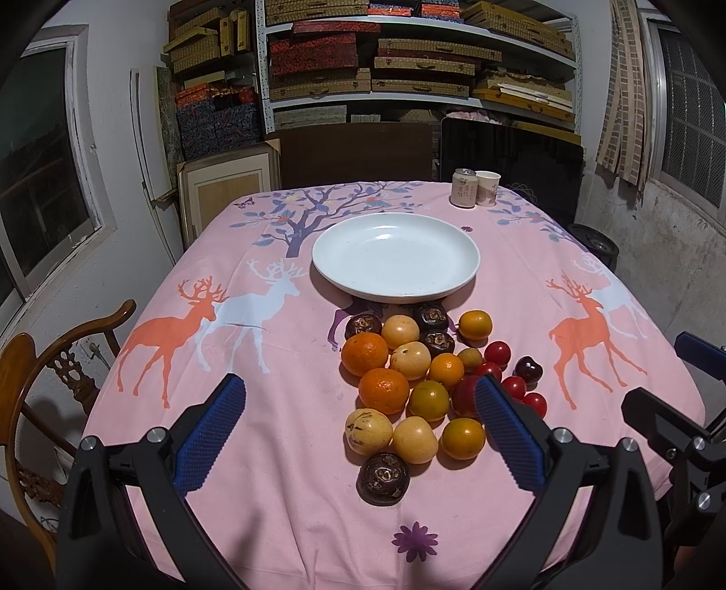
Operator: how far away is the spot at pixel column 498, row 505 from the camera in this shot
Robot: ~16.1 centimeters.
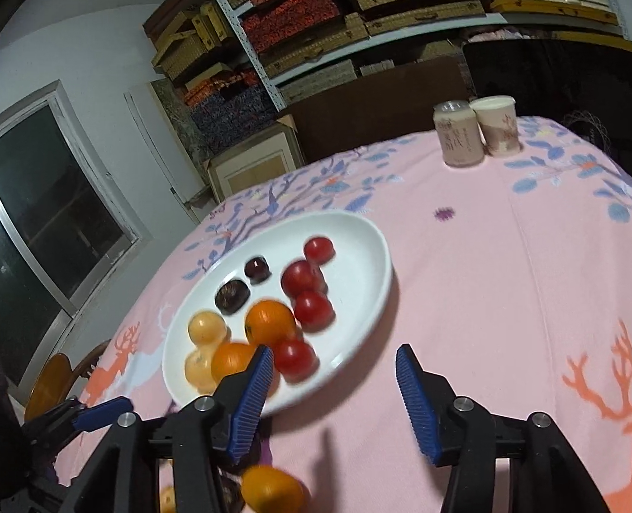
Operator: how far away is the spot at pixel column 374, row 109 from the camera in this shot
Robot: ~112.6 centimeters.
